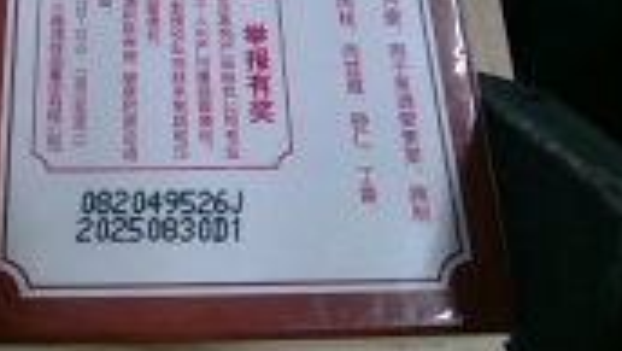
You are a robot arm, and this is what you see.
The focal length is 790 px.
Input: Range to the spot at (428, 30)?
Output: about 93 mm
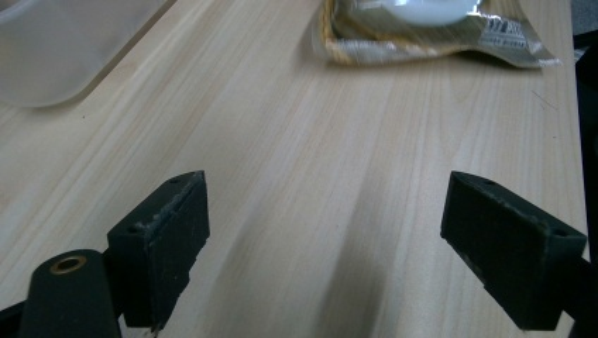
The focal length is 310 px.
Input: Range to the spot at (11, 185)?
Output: about 126 mm
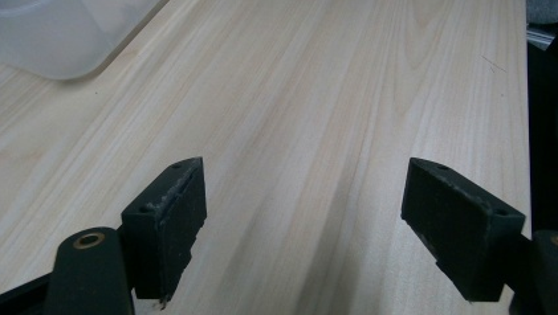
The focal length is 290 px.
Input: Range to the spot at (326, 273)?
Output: about 126 mm
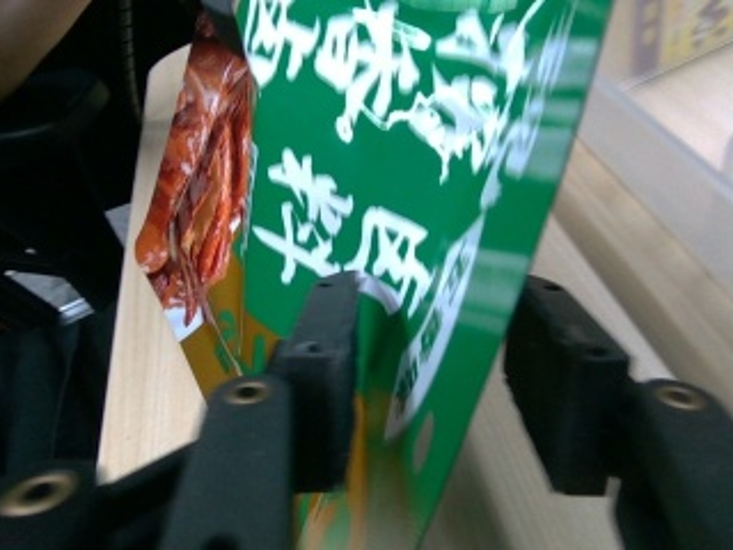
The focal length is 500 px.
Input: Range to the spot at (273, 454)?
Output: about 57 mm
